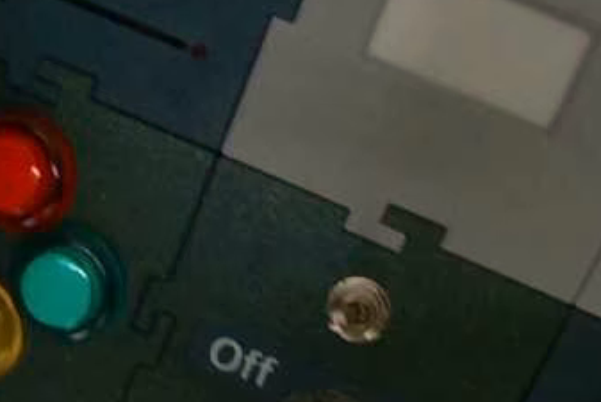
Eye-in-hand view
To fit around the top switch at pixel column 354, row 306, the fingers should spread 17 mm.
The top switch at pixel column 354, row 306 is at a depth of 208 mm.
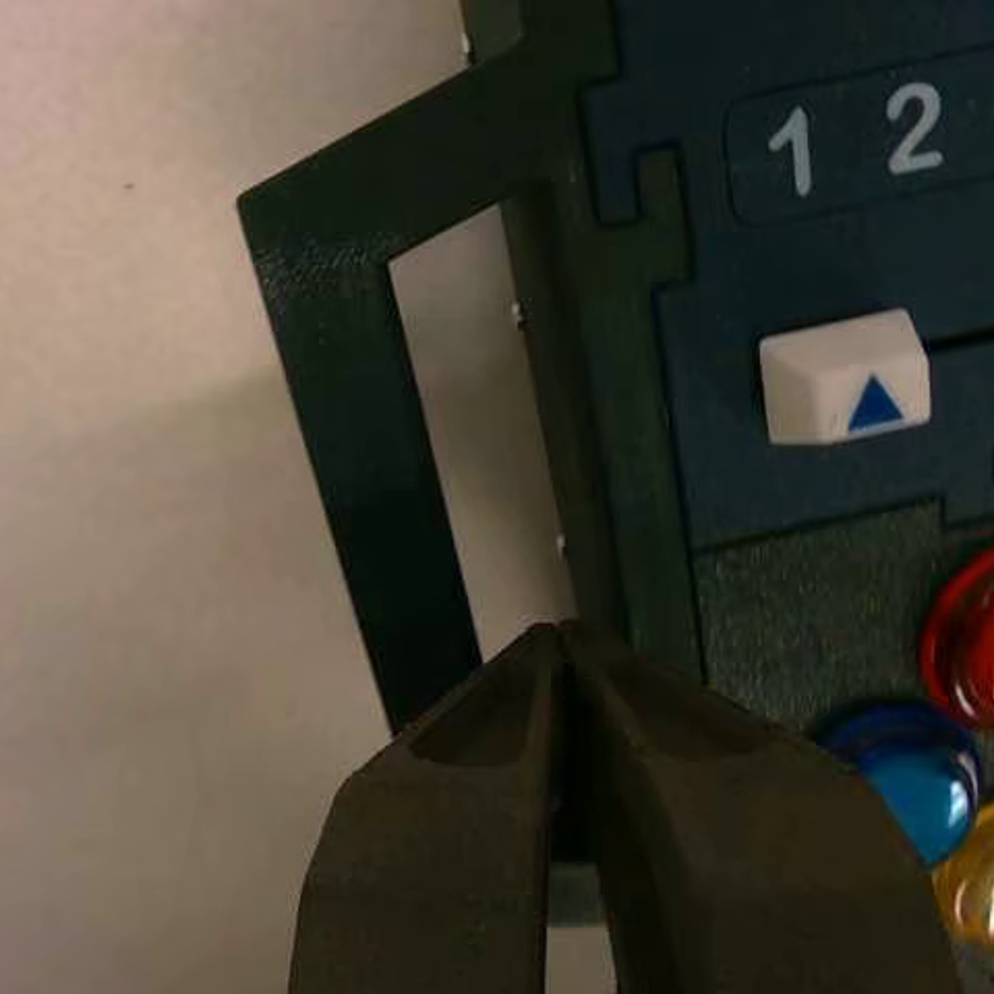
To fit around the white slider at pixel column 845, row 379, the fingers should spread 20 mm.
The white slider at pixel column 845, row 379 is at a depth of 107 mm.
